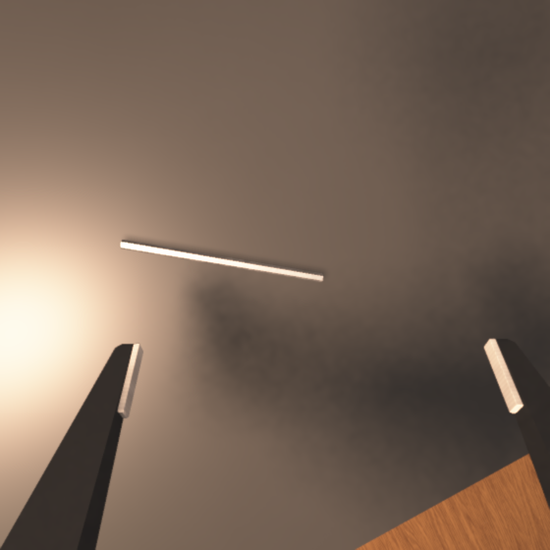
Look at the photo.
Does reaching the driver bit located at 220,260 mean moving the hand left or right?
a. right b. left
b. left
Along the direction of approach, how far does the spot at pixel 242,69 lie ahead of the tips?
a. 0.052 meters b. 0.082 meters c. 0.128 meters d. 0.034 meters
b. 0.082 meters
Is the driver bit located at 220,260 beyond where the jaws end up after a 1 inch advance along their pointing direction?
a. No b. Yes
b. Yes
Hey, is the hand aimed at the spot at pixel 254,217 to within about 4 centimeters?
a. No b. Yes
b. Yes
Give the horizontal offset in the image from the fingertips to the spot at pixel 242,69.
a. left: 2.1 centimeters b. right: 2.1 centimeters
a. left: 2.1 centimeters
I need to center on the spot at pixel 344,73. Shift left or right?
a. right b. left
a. right
